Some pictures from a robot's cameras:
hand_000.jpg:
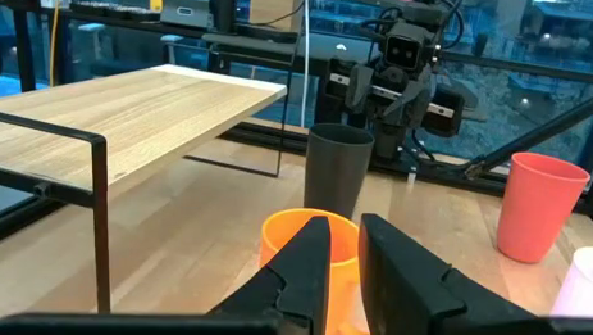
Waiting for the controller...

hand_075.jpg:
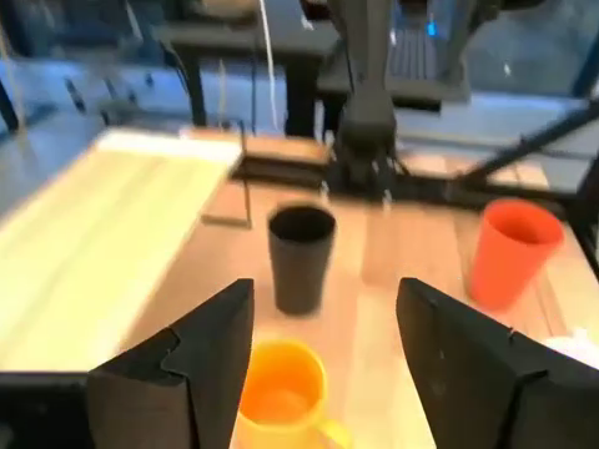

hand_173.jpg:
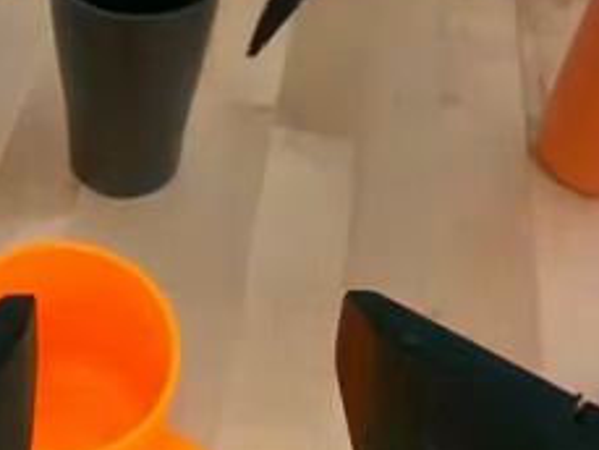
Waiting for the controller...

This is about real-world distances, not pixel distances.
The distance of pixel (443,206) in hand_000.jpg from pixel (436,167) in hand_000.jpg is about 12.5 centimeters.
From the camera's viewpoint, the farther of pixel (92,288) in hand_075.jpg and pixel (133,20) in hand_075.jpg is pixel (133,20) in hand_075.jpg.
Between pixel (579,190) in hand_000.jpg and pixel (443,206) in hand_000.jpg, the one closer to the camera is pixel (579,190) in hand_000.jpg.
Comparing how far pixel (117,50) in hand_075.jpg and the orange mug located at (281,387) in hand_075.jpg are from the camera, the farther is pixel (117,50) in hand_075.jpg.
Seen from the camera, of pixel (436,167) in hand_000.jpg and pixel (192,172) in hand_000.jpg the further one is pixel (436,167) in hand_000.jpg.
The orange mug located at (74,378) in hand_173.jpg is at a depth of 36.6 centimeters.
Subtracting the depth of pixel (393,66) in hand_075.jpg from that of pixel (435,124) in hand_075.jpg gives 185.6 centimeters.
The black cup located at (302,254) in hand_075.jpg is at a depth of 43.3 centimeters.
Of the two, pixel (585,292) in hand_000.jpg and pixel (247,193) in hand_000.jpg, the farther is pixel (247,193) in hand_000.jpg.
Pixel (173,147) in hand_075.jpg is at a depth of 54.6 centimeters.
